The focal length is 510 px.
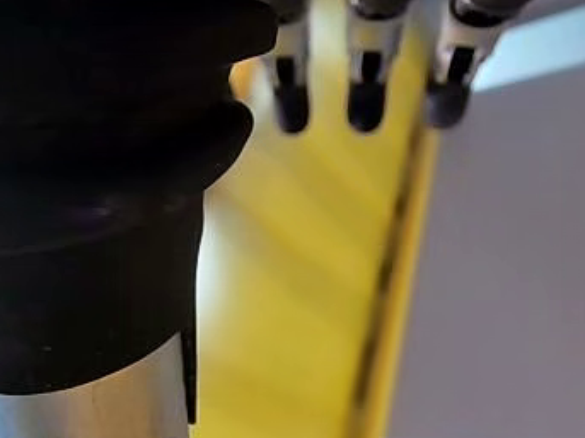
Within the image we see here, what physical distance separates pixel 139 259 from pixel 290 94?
111 mm

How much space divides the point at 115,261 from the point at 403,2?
0.090m

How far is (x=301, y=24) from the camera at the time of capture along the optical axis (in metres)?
0.137

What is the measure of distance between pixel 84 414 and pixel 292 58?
11.1cm

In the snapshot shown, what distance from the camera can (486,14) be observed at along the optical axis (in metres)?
0.127

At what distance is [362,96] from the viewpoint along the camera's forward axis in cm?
18.4

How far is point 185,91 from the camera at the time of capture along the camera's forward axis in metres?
0.063

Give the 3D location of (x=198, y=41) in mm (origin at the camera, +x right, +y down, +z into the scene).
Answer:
(-11, -21, 59)

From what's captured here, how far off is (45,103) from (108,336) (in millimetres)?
39

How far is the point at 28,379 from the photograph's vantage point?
0.078 meters

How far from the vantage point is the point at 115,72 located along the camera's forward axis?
55mm

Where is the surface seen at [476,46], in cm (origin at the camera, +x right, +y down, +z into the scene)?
(5.3, -5.0, 14.6)

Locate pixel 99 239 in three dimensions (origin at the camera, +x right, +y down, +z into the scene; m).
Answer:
(-0.025, 0.003, 0.068)

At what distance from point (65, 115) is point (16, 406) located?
0.166ft

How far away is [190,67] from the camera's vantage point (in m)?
0.060

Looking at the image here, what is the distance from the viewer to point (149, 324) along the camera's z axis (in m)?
0.082

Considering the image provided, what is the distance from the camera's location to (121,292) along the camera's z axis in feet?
0.248
